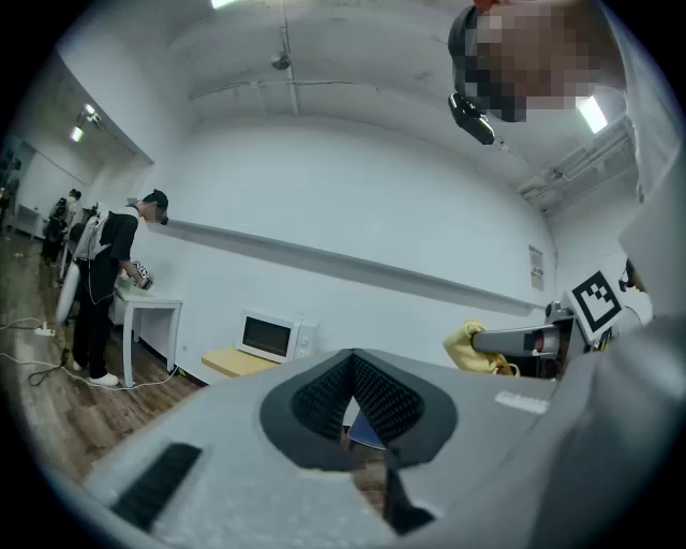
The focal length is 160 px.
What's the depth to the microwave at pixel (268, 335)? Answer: Roughly 835 millimetres.
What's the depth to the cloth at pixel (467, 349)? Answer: Roughly 164 millimetres.
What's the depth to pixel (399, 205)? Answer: Roughly 1335 millimetres.
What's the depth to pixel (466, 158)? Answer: Roughly 1555 millimetres.
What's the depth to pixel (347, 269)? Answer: Roughly 1366 millimetres.
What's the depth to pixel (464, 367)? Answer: Roughly 157 millimetres.
